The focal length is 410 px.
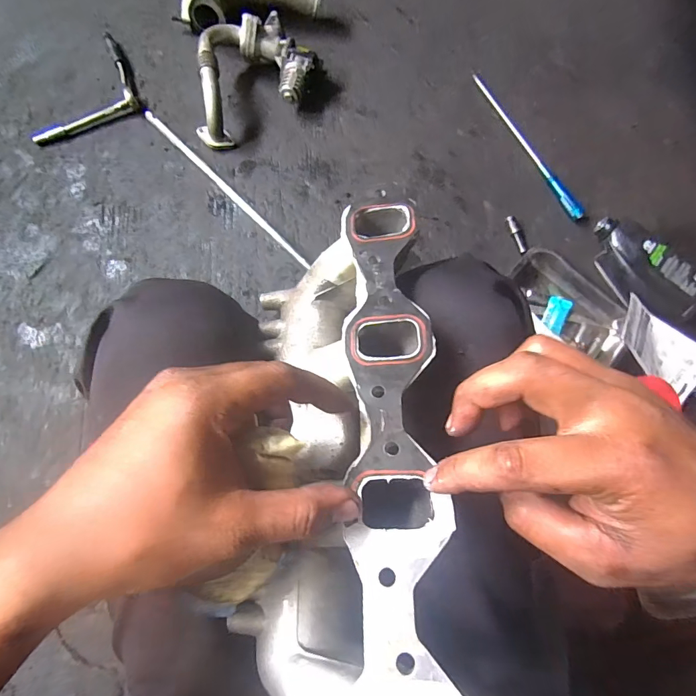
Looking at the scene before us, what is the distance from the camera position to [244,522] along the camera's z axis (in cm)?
18.0

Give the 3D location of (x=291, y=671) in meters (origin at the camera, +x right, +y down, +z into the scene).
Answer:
(-0.034, 0.191, 0.228)

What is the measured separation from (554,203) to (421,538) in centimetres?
87.6

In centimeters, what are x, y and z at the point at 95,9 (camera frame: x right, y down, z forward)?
(-55.9, -74.2, 91.2)

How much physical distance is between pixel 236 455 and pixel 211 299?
17.5cm

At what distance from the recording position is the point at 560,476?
0.178 meters

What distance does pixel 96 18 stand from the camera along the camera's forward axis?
35.73 inches

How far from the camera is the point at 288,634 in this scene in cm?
24.4

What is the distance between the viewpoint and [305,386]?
0.221 m

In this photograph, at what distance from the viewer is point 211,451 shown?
0.600ft

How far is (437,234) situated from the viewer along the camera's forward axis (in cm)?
85.9

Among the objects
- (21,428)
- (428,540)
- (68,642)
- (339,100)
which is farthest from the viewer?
(339,100)

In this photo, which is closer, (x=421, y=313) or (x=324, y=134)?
(x=421, y=313)

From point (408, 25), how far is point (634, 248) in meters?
0.706

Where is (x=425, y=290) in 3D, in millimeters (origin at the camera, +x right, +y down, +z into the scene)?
(57, -43, 316)

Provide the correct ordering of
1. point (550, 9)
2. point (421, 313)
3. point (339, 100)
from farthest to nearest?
1. point (550, 9)
2. point (339, 100)
3. point (421, 313)

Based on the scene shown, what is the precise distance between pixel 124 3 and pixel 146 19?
61 millimetres

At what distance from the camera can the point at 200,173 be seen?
84.1 cm

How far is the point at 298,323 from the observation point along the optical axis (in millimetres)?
357

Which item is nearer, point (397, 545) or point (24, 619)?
point (24, 619)

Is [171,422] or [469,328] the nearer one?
[171,422]

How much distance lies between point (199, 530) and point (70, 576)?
0.053 meters

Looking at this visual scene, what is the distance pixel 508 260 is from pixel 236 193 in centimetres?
56.4
